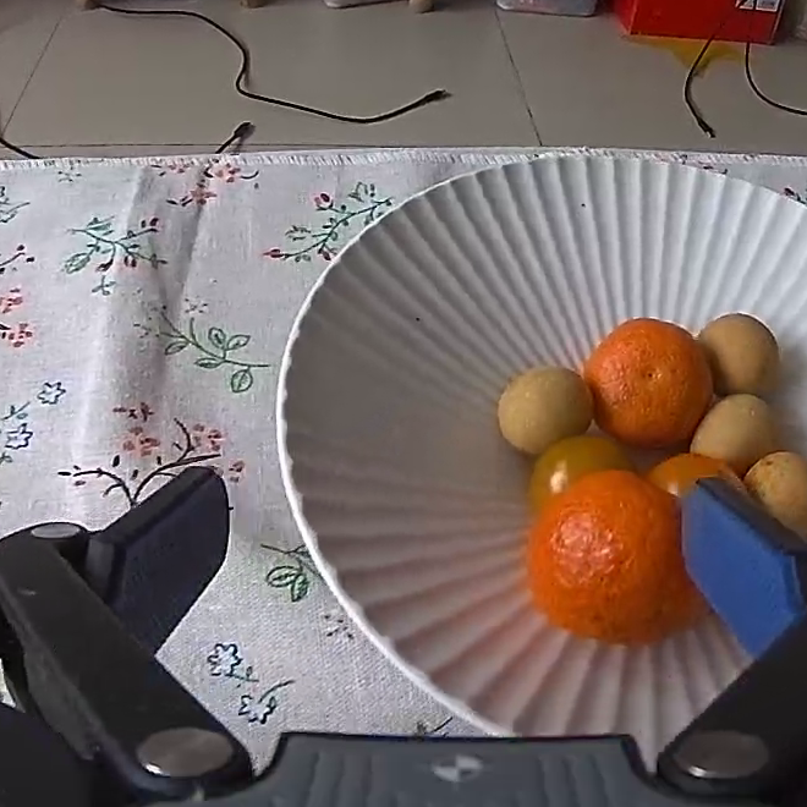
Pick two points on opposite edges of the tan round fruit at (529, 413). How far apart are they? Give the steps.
Real size ~ 2.6 cm
Edge pixels: (500, 429), (583, 385)
Apparent size = sqrt((583 - 500)**2 + (429 - 385)**2) = 94 px
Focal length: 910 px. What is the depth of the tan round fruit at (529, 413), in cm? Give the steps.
Distance = focal length * real size / apparent size = 910 * 2.6 / 94 = 25.2 cm
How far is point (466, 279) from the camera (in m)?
0.278
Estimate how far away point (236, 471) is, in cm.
25.2
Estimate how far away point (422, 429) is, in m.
0.241
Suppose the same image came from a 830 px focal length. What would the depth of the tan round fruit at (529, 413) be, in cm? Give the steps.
Distance = focal length * real size / apparent size = 830 * 2.6 / 94 = 23.0 cm
